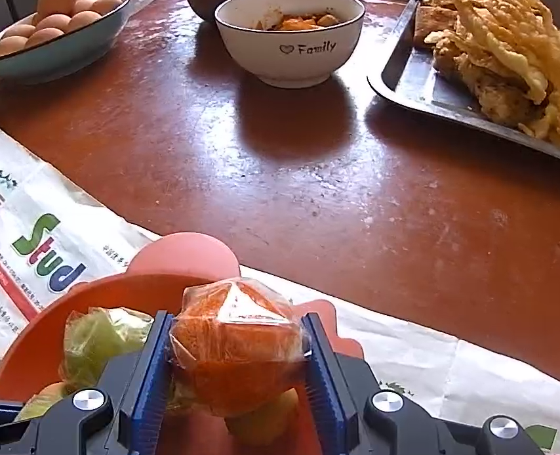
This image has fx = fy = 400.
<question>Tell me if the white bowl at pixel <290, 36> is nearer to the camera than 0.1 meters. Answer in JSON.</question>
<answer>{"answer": false}</answer>
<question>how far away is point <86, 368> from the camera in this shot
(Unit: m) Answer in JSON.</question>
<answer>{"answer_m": 0.116}</answer>
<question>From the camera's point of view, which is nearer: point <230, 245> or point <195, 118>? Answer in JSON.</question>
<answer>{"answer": "point <230, 245>"}</answer>
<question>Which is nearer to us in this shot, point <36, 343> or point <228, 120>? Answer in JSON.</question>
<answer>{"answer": "point <36, 343>"}</answer>
